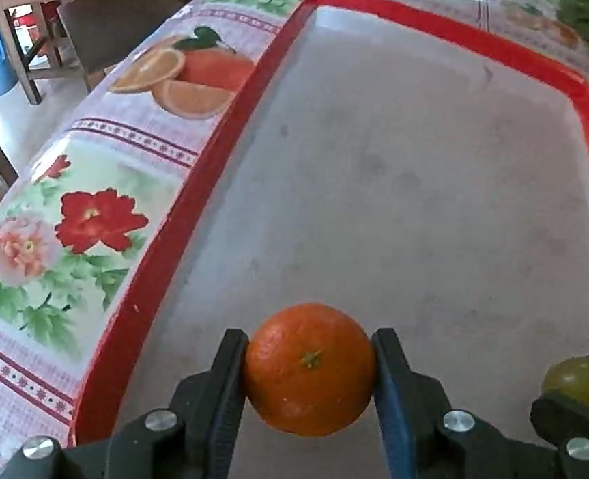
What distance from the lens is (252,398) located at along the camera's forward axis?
103 millimetres

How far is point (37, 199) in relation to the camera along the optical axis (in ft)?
0.545

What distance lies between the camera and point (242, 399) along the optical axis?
0.337 feet

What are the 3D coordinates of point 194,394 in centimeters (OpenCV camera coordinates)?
(-2.3, 3.5, 8.9)

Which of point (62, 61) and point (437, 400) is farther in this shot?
point (62, 61)

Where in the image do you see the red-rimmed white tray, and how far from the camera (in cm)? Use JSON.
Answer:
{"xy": [450, 186], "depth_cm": 19.4}

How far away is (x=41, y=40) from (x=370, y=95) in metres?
1.552

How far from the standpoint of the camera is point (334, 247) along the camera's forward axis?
171mm

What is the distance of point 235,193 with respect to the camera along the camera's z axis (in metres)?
0.181

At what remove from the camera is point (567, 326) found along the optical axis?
0.519ft

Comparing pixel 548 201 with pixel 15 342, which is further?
pixel 548 201

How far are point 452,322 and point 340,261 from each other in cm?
5.2

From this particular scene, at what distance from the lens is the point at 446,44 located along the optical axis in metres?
0.243

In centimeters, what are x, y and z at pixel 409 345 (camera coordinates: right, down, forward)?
(4.3, 4.0, 15.1)

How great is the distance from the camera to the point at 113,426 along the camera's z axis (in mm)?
121

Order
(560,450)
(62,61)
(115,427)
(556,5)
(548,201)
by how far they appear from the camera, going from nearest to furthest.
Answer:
(560,450)
(115,427)
(548,201)
(556,5)
(62,61)

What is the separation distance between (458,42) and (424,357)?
205mm

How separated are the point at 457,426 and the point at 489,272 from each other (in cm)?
11.1
